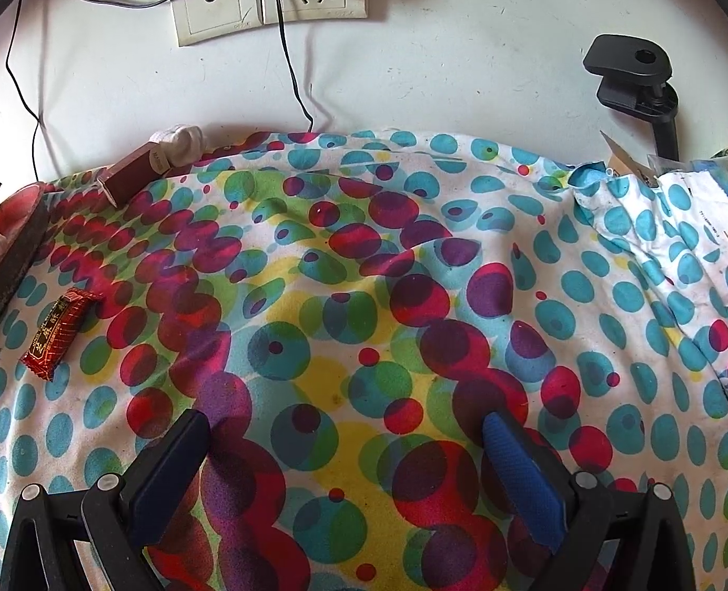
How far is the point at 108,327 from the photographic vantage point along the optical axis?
140 millimetres

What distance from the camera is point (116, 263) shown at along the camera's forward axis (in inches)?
6.87

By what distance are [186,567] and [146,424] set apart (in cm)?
6.3

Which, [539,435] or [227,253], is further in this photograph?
[227,253]

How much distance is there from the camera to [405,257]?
0.524ft

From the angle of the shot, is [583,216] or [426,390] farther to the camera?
[583,216]

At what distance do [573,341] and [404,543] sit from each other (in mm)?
118

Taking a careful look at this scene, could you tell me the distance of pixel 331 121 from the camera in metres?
0.271

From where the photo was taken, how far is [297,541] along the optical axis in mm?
83

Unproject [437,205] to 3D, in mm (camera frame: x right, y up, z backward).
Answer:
(48, 59, -204)

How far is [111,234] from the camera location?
197mm

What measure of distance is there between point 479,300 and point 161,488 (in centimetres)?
14.4

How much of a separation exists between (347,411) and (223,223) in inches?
5.78

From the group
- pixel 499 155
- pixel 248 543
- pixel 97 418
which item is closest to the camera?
pixel 248 543

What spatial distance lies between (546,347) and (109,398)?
0.206 m

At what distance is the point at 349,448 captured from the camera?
0.106 metres

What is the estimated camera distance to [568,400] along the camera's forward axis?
11.4 centimetres

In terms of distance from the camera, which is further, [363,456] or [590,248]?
[590,248]

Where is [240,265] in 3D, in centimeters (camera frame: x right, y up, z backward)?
(-6.7, 1.7, -16.7)

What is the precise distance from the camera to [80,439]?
0.096 metres

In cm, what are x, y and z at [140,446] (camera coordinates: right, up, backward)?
(-9.3, -6.2, -10.0)

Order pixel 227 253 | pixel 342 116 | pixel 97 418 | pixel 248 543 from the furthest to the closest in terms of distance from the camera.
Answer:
pixel 342 116
pixel 227 253
pixel 97 418
pixel 248 543

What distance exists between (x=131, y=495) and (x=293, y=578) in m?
0.060
